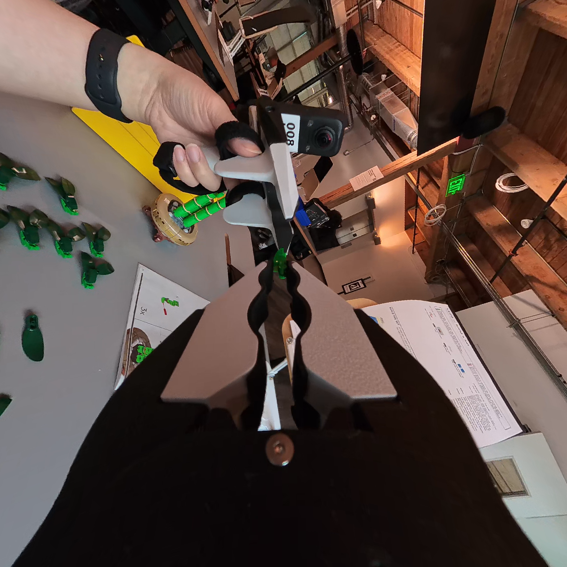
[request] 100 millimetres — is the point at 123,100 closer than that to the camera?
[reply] No
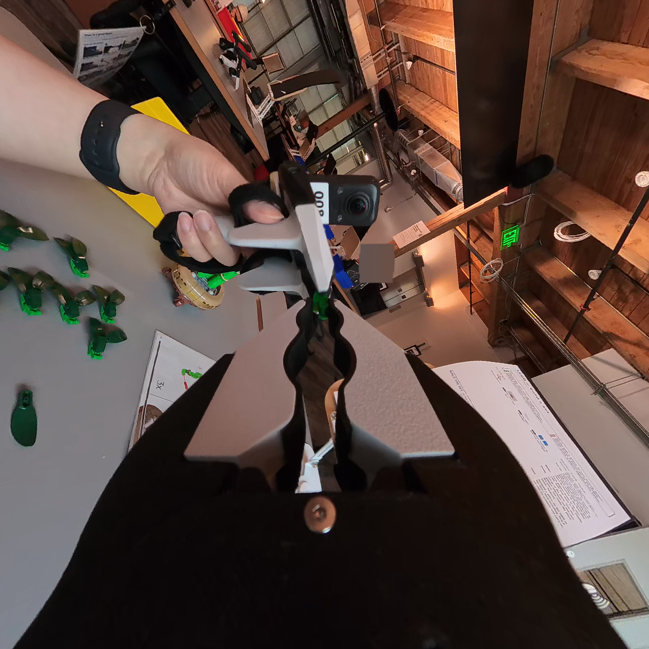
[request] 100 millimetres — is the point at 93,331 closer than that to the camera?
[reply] No
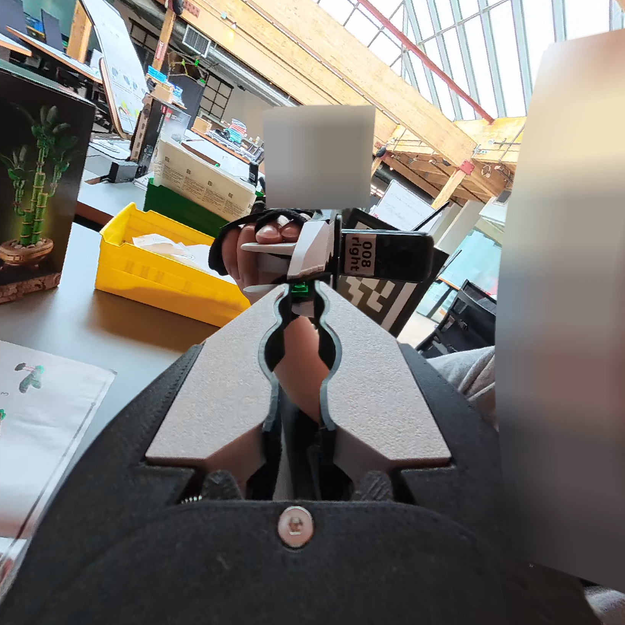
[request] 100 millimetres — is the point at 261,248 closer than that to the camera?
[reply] No
